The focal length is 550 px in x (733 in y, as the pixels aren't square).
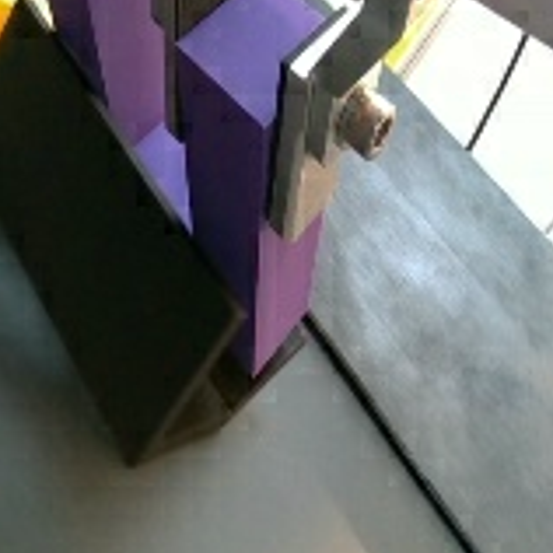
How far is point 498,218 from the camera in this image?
1.479 ft

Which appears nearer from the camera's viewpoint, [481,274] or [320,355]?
[320,355]

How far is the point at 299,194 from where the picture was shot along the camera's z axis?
0.408ft

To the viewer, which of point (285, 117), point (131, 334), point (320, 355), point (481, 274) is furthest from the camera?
point (481, 274)

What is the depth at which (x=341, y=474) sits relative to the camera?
0.903 ft

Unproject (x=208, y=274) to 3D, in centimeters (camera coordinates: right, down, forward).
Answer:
(-1.9, 0.0, 15.1)

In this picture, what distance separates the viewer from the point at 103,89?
17.3 centimetres

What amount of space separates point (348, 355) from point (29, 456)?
272mm

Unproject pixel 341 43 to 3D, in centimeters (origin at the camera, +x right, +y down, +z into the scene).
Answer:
(1.3, -3.4, 10.9)

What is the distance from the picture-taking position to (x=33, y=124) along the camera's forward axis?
176 millimetres

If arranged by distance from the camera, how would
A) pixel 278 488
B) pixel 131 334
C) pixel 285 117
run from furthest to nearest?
pixel 278 488
pixel 131 334
pixel 285 117

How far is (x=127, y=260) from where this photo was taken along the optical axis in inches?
6.32

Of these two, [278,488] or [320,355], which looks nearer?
[278,488]

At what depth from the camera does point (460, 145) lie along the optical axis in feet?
1.56

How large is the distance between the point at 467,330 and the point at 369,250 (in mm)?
80

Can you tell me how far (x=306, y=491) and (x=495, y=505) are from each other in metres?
0.18

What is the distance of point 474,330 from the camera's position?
0.41 m

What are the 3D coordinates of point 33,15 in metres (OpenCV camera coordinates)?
(-0.083, -0.067, 0.177)

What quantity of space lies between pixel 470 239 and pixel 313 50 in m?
0.35

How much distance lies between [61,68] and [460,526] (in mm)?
302

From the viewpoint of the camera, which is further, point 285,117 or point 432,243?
point 432,243

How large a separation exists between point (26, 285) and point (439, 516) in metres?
0.28

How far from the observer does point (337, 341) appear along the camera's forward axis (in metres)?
0.38
